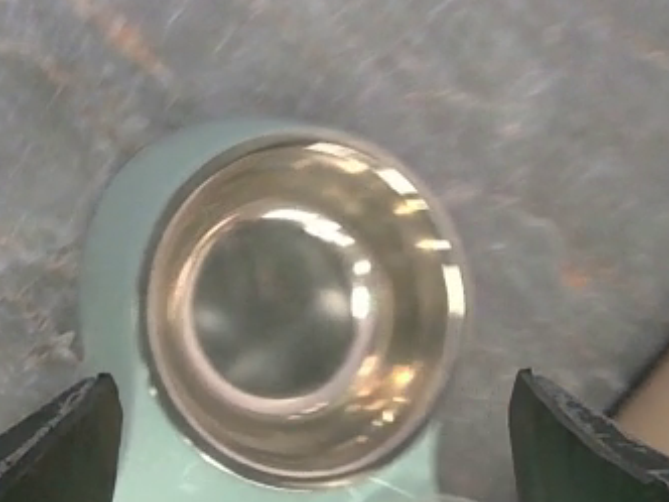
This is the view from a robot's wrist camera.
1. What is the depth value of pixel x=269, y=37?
38.0cm or so.
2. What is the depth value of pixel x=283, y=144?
Looks like 32.7cm.
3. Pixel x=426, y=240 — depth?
That's 32.6cm.
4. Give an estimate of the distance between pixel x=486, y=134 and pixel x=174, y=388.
Approximately 20.5cm.
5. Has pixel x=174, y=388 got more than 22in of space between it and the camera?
No
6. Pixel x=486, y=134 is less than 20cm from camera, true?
No
